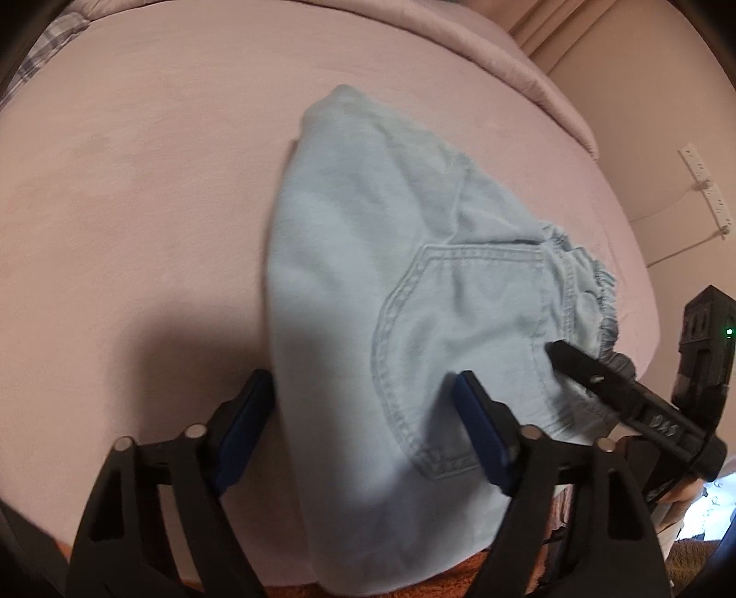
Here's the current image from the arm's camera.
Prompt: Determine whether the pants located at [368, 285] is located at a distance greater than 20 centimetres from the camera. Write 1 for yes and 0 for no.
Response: 0

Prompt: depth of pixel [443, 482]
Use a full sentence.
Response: Pixel [443, 482] sits 10 centimetres from the camera.

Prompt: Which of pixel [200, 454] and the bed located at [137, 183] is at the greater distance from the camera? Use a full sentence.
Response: Looking at pixel [200, 454] and the bed located at [137, 183], the one further back is the bed located at [137, 183].

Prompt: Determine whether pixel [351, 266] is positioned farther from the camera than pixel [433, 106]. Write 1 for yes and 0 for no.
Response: 0

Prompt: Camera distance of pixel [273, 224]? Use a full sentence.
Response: Along the camera's viewing axis, pixel [273, 224] is 11 centimetres out.

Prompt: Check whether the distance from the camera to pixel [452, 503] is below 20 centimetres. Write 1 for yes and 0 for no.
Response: 1

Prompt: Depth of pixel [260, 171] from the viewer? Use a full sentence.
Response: The camera sees pixel [260, 171] at a depth of 12 centimetres.

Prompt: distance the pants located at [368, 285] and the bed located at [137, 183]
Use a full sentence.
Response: The actual distance between the pants located at [368, 285] and the bed located at [137, 183] is close to 12 centimetres.

